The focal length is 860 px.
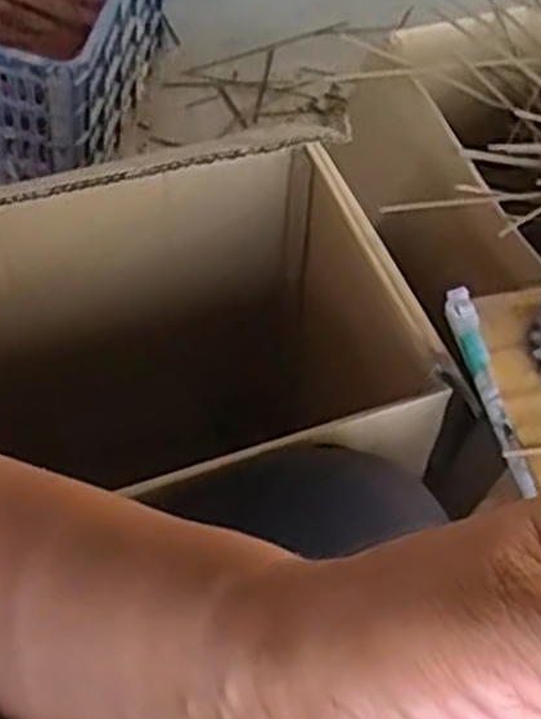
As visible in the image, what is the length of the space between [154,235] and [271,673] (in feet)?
1.937

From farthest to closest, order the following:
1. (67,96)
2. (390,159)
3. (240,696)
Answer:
(67,96)
(390,159)
(240,696)

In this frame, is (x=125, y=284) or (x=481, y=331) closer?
(x=481, y=331)

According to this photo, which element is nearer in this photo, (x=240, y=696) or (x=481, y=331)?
(x=240, y=696)

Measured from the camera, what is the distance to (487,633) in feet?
0.493

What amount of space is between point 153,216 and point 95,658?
0.533m

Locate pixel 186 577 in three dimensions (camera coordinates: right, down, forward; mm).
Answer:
(-21, 55, 213)

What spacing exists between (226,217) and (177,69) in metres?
0.695

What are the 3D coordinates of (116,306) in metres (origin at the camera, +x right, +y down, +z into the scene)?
(-0.141, -0.048, 0.778)

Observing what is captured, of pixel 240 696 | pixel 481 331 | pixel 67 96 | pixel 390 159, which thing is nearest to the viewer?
pixel 240 696

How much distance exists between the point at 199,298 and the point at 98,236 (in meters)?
0.120

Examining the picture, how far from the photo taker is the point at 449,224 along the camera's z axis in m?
0.640

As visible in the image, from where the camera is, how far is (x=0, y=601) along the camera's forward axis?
25.1cm

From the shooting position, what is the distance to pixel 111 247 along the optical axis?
0.731 meters

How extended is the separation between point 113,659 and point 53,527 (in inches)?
1.84

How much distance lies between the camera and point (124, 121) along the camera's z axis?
122.5 centimetres

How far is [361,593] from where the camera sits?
171 millimetres

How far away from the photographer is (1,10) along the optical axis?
46.39 inches

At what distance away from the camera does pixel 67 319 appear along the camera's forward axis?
0.770 m

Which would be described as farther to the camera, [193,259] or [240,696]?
[193,259]

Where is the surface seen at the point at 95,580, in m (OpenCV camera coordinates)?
(-0.048, 0.062, 0.231)

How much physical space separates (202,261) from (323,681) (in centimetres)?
62.3

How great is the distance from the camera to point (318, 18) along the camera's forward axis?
1463mm
